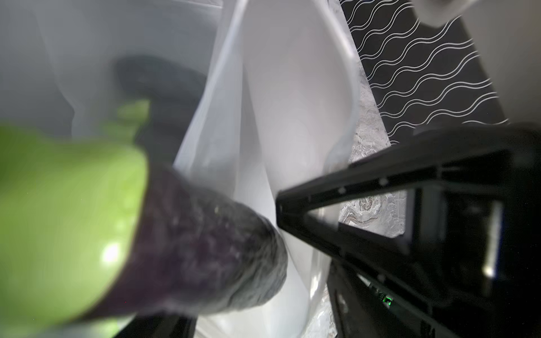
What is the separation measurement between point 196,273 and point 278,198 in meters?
0.05

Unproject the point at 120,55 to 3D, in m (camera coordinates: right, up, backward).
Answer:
(-0.150, 0.100, -0.195)

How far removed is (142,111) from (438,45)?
0.58 metres

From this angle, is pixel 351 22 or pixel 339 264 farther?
pixel 351 22

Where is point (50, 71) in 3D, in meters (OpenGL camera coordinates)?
(-0.187, 0.072, -0.163)

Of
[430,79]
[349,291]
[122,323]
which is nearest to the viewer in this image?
[122,323]

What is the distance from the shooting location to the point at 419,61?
0.44 metres

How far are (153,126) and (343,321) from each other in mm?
216

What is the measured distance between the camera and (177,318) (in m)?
0.07

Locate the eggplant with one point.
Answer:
[205,248]

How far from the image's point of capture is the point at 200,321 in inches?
7.47

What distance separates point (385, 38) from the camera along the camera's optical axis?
48.2 centimetres

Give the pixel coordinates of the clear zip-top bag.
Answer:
(286, 102)

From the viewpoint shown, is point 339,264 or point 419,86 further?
point 419,86

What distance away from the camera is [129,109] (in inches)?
7.53

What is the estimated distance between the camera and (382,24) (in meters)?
0.48

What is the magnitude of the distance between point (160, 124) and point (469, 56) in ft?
1.88

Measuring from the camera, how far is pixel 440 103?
43.3 cm

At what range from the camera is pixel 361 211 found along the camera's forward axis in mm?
374
